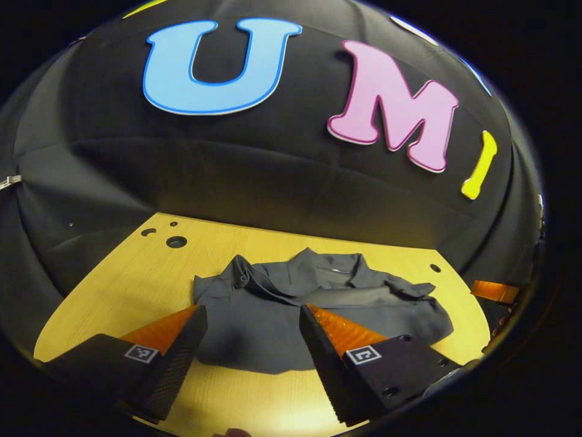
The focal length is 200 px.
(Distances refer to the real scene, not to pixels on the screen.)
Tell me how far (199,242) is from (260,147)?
11.86 inches

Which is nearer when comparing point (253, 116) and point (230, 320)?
point (230, 320)

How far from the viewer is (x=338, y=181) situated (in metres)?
0.44

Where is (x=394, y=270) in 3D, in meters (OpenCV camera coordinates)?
(0.313, 0.166, 0.495)

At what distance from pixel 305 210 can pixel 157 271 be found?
0.39 m

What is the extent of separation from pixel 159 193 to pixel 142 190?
0.196 ft

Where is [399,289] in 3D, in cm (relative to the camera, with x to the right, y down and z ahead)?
(27.3, 18.6, 38.9)

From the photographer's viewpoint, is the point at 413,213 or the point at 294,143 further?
the point at 413,213

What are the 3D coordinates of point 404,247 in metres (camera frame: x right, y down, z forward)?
(0.418, 0.115, 0.615)

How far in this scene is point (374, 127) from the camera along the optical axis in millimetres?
344

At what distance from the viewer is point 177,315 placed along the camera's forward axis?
0.355 feet

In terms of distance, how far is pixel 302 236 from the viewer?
0.57m

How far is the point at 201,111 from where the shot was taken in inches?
11.75

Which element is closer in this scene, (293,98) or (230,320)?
(230,320)

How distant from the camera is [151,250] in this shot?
0.37 m

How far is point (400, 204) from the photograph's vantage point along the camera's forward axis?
483 mm

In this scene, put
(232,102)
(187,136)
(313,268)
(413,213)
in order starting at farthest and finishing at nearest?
1. (413,213)
2. (313,268)
3. (187,136)
4. (232,102)

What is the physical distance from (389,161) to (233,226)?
463mm

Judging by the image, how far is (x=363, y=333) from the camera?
0.10 meters

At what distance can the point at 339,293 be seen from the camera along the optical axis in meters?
0.38

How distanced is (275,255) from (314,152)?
289 millimetres

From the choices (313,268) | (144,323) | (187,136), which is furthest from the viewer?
(313,268)

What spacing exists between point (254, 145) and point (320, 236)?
35.0 cm
